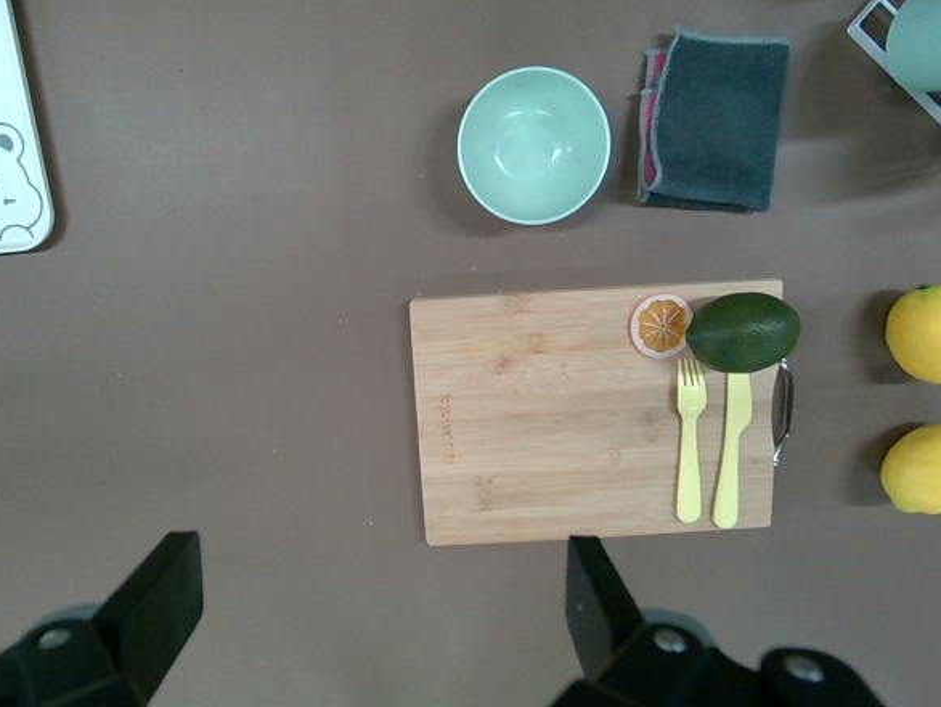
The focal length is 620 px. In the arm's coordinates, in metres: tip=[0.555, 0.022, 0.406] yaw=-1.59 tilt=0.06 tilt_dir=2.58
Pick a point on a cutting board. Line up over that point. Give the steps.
Cutting board: at (549, 425)
Where the gripper would land: (427, 318)
Gap right in the image ≈ 0.112 m
Gap up in the image ≈ -0.100 m
Image right, in the arm's axes = (cos(yaw), sin(yaw)) = (cos(-1.59), sin(-1.59)) = (-0.019, -1.000)
Image up, in the arm's axes = (-sin(yaw), cos(yaw)) = (1.000, -0.019)
Move = gap right × image right + gap up × image up = 0.112 × (-0.019, -1.000) + (-0.100) × (1.000, -0.019) = (-0.102, -0.110) m
New position = tip + move = (0.555, 0.022) + (-0.102, -0.110) = (0.453, -0.088) m
Distance to move = √((-0.102)² + (-0.110)²) = 0.150 m
Lined up already (within 0.02 m)? 0.150 ≥ 0.02, so no
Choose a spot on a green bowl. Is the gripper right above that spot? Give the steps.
Green bowl: at (532, 145)
Where the gripper would land: (427, 318)
Gap right in the image ≈ 0.090 m
Gap up in the image ≈ 0.148 m
Image right, in the arm's axes = (cos(yaw), sin(yaw)) = (cos(-1.59), sin(-1.59)) = (-0.019, -1.000)
Image up, in the arm's axes = (-sin(yaw), cos(yaw)) = (1.000, -0.019)
Move = gap right × image right + gap up × image up = 0.090 × (-0.019, -1.000) + 0.148 × (1.000, -0.019) = (0.146, -0.093) m
New position = tip + move = (0.555, 0.022) + (0.146, -0.093) = (0.701, -0.071) m
Distance to move = √(0.146² + (-0.093)²) = 0.173 m
Lined up (within 0.02 m)? 0.173 ≥ 0.02, so no
